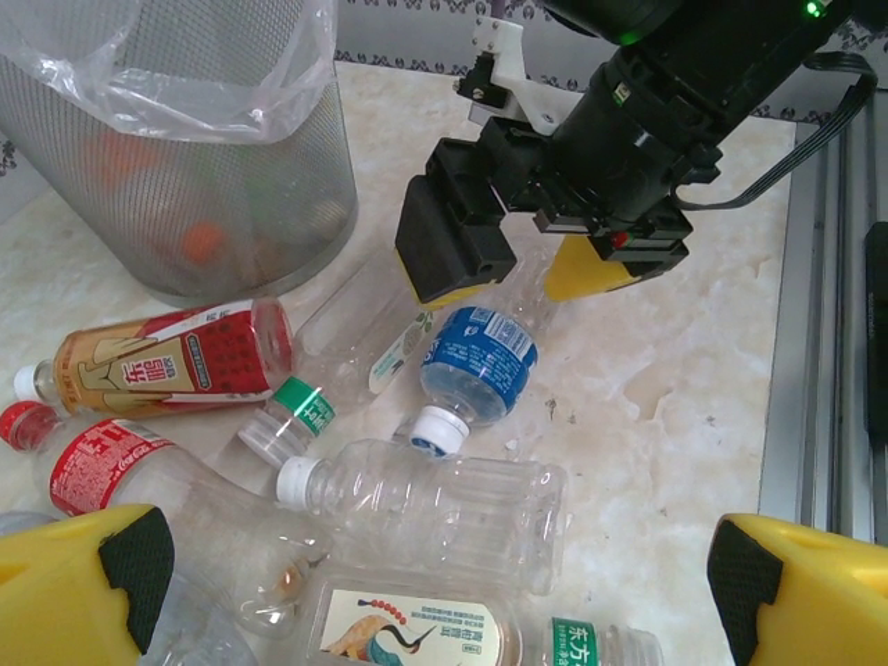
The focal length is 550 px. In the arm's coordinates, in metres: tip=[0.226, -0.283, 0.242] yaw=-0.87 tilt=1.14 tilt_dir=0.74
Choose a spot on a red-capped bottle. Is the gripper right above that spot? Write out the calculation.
Red-capped bottle: at (97, 465)
Going straight down, the gripper lands: below the picture
Offset right in the picture: about -0.204 m
Offset up in the picture: about 0.100 m
Picture right, in the arm's axes = (cos(yaw), sin(yaw)) = (cos(-0.87), sin(-0.87)) = (0.645, -0.764)
Picture up, in the arm's axes = (-sin(yaw), cos(yaw)) = (0.764, 0.645)
Move = offset right * picture right + offset up * picture up = -0.204 * (0.645, -0.764) + 0.100 * (0.764, 0.645) = (-0.055, 0.220) m
Target = tip + move = (0.226, -0.283) + (-0.055, 0.220) = (0.171, -0.063) m
Distance to move = sqrt((-0.055)^2 + 0.220^2) = 0.227 m
Lined up (within 0.02 m)? 0.227 >= 0.02, so no
